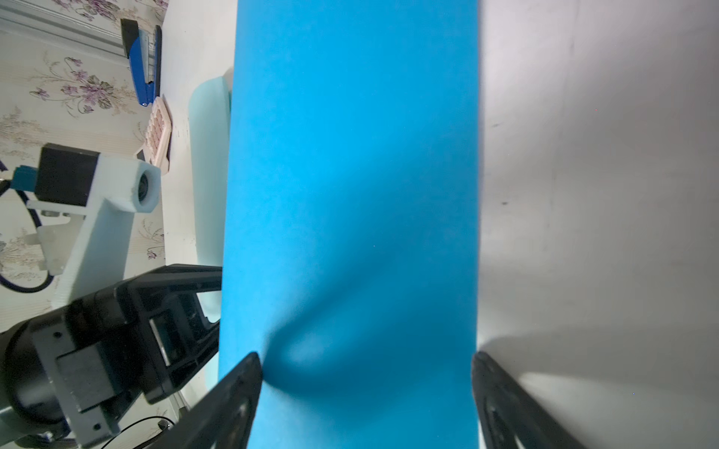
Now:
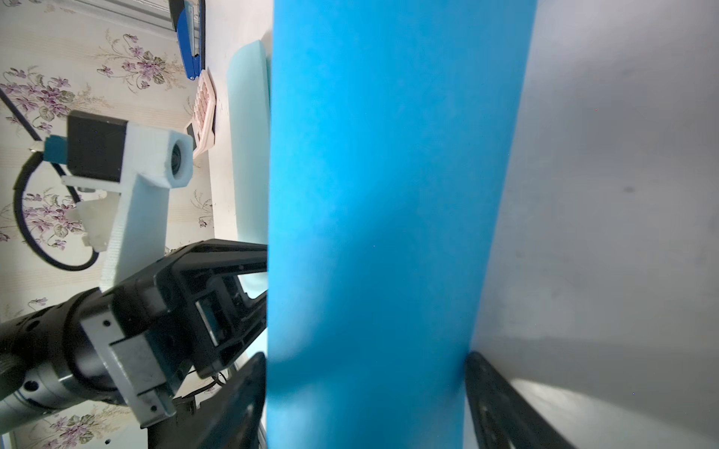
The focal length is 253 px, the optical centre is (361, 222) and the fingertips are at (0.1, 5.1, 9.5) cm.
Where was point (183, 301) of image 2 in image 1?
[137, 318]
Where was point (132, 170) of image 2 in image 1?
[99, 196]
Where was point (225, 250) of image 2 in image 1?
[183, 271]
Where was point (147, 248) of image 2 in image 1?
[105, 271]
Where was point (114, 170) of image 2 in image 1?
[82, 196]
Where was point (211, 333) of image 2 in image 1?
[163, 352]
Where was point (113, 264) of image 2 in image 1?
[69, 284]
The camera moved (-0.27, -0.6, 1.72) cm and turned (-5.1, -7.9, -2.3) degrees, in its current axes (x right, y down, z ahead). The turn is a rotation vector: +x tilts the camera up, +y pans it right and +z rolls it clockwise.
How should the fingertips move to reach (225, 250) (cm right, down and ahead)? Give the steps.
Same point in image 1: (183, 271)
Lens distortion: small, but non-square pixels can throw off triangulation
Depth by eye ≈ 17.0 cm
Right of the camera = (x - centre x) · depth / focal length = (225 - 361) · 17.0 / 253 = -9.1 cm
Down from the camera = (y - centre y) · depth / focal length = (250 - 222) · 17.0 / 253 = 1.9 cm
From the fingertips = (right, down, depth) - fingertips = (-9.1, 1.9, 17.0) - (0.1, 5.1, 9.5) = (-9.2, -3.2, 7.5) cm
Is that point where the fingertips would close? no
